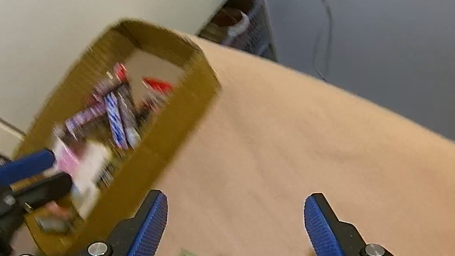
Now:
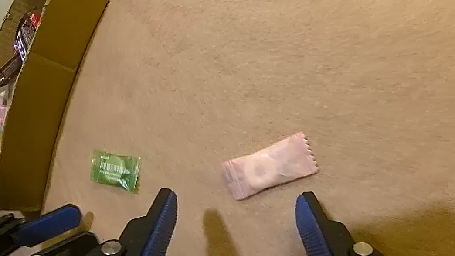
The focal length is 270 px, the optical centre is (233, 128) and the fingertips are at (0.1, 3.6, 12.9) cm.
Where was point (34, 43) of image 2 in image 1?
[147, 136]
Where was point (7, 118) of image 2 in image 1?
[100, 193]
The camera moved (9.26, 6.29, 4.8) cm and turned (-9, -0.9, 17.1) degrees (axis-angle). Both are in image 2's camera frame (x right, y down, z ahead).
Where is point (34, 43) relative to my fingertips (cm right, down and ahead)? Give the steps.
In image 1: (147, 136)
Lens distortion: too large to triangulate
Depth by eye ≈ 16.7 cm
Right of the camera ≈ -16.2 cm
Down from the camera ≈ -6.9 cm
Offset = (right, down, depth) - fingertips = (-16.2, -6.9, 16.7) - (0.1, 3.6, 12.9) = (-16.3, -10.5, 3.8) cm
Between the fingers? no
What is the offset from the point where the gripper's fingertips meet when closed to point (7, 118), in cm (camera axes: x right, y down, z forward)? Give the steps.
In image 1: (100, 193)
Lens distortion: too large to triangulate
Depth by eye ≈ 16.1 cm
Right of the camera ≈ -18.2 cm
Down from the camera ≈ -0.8 cm
Offset = (right, down, depth) - fingertips = (-18.2, -0.8, 16.1) - (0.1, 3.6, 12.9) = (-18.3, -4.4, 3.2) cm
Between the fingers? no
